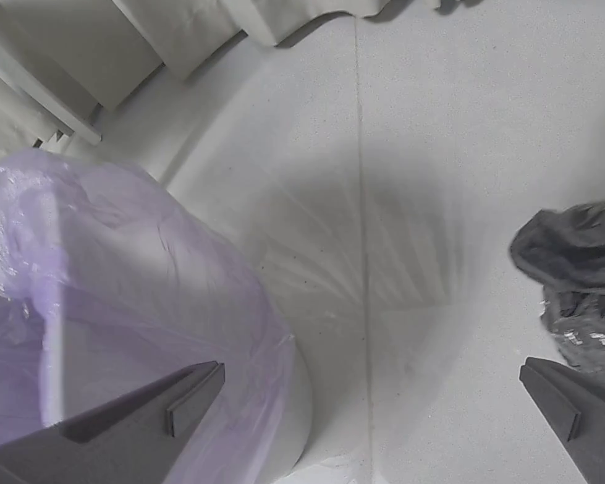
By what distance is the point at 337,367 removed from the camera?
285 mm

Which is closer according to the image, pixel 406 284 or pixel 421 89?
pixel 406 284

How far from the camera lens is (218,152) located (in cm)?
46.1

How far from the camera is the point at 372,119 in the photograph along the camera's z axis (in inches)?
14.39

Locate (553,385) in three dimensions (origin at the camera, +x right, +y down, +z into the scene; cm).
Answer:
(6.6, 4.2, 6.7)

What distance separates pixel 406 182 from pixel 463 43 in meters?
0.238

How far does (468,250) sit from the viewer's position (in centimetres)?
26.6

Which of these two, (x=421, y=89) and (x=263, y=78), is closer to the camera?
(x=421, y=89)

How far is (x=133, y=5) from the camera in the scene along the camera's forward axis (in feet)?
1.392

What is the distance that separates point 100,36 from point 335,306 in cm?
68.7

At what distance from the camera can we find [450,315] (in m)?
0.256

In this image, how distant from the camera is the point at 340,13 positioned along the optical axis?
48.1cm

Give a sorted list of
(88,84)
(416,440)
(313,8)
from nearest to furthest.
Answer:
(416,440), (313,8), (88,84)

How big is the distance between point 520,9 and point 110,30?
757 mm

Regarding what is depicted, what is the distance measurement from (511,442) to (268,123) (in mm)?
459

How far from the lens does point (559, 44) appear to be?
0.284 m

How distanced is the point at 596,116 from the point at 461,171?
0.583 feet

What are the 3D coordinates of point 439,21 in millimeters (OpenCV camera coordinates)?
(194, -331, 382)

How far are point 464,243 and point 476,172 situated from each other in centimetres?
7.9

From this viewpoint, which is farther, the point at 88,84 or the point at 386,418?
the point at 88,84

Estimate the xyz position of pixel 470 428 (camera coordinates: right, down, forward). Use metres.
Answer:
(0.128, 0.155, 0.217)

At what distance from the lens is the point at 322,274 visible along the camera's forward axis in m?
0.323

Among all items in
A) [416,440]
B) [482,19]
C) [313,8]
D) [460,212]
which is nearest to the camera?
[416,440]
